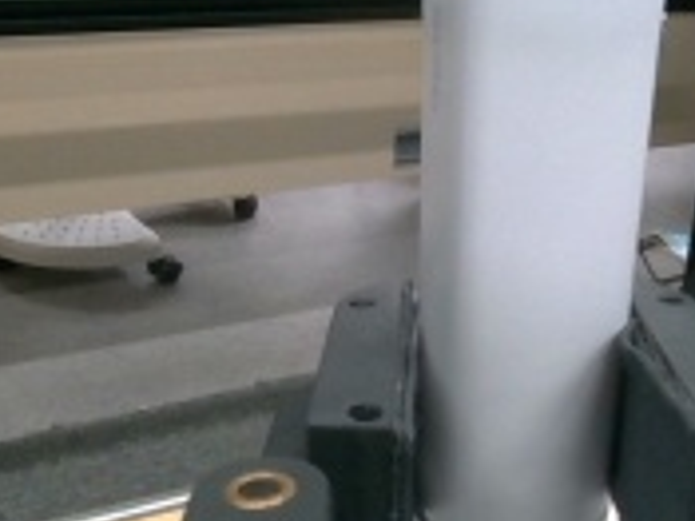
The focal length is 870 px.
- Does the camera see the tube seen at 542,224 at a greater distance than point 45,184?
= No.
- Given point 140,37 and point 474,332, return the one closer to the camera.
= point 474,332
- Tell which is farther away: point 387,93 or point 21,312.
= point 21,312
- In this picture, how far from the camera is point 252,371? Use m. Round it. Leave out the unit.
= 1.5
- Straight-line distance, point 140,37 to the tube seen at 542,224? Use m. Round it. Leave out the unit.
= 1.2
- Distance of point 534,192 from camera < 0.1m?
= Yes.
